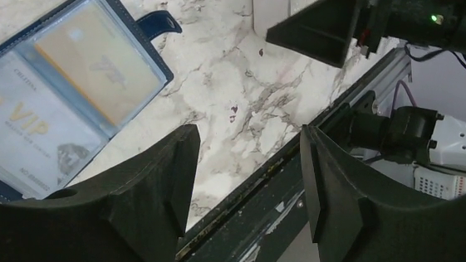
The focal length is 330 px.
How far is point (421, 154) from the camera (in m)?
0.487
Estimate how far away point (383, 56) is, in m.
0.698
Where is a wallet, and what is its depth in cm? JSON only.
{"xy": [149, 26], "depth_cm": 28.8}
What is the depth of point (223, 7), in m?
0.354
